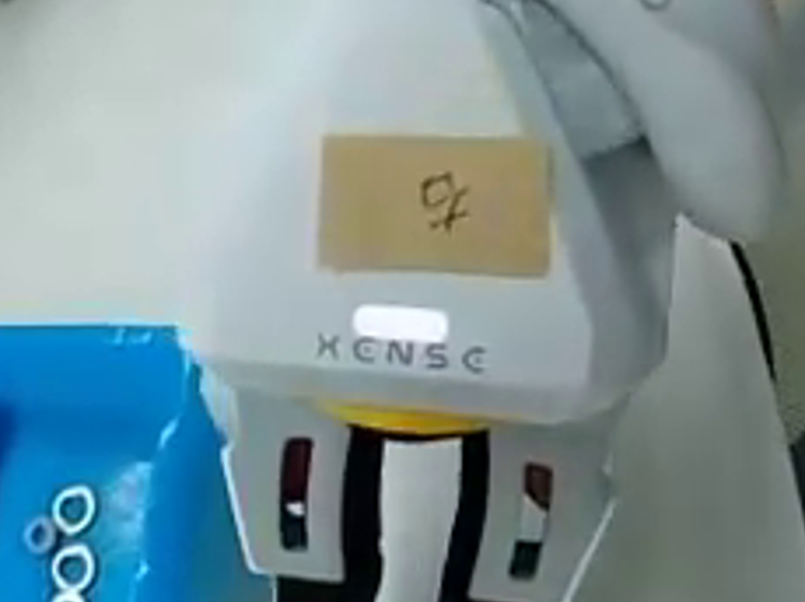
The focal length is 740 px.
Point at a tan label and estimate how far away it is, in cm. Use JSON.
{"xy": [407, 204], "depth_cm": 7.9}
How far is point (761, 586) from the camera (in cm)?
24.1
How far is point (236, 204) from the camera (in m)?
0.082
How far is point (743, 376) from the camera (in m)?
0.288
